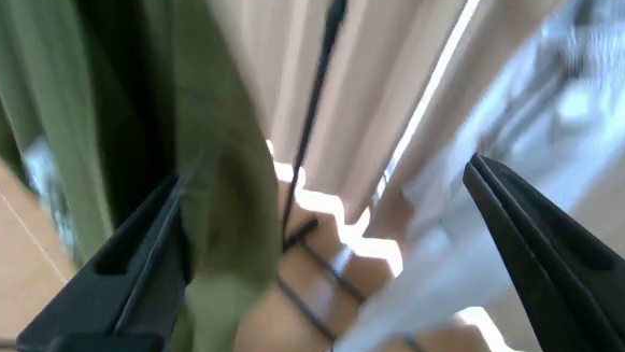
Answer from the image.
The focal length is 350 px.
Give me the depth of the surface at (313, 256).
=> Approximately 1.024 m
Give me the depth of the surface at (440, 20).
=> Approximately 0.611 m
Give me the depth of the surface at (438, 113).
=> Approximately 0.743 m
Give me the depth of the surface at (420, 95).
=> Approximately 0.724 m
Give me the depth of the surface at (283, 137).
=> Approximately 1.076 m
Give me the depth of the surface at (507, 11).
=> Approximately 0.548 m
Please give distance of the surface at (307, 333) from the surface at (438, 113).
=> Approximately 0.624 m
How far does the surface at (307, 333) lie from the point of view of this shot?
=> Approximately 0.890 m
